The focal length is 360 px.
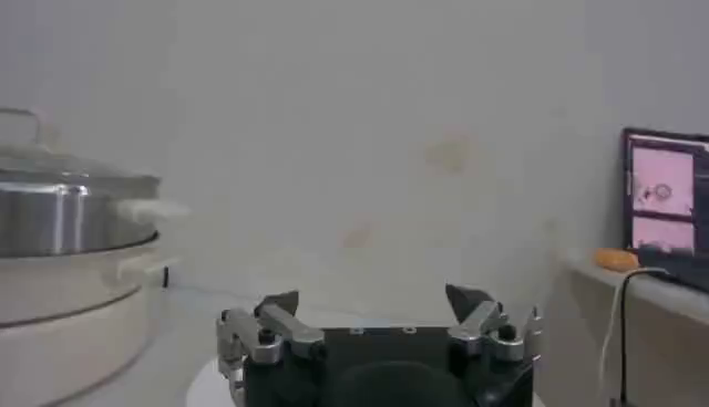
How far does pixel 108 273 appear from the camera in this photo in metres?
0.359

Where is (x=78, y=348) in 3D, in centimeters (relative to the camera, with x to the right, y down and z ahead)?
(-27.0, 13.6, 34.6)

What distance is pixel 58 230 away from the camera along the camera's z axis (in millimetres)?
317

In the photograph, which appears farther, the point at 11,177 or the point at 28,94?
the point at 28,94

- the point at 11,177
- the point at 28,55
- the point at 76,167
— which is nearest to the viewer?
the point at 11,177

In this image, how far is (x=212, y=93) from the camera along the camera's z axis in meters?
0.675

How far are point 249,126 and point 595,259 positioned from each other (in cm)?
64.7

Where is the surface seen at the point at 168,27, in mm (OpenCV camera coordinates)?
(-352, -340, 668)

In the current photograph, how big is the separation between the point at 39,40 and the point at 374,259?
762 mm

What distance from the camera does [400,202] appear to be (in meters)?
0.674

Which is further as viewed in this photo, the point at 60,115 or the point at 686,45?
the point at 60,115

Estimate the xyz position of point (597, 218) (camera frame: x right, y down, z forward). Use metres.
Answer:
(0.440, 0.017, 0.655)

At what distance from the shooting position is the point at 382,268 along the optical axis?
683 mm

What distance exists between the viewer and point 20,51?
0.683 meters

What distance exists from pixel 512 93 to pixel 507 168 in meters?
0.136

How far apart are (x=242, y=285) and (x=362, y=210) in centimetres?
27.5

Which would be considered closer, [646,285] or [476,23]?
[646,285]

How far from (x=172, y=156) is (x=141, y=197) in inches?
13.09

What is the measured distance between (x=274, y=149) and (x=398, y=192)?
246 mm

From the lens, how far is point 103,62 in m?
0.678

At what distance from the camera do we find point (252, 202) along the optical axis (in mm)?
687

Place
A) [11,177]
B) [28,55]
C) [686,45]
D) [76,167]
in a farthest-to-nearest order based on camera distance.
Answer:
[28,55]
[686,45]
[76,167]
[11,177]

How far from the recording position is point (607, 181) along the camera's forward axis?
0.650m
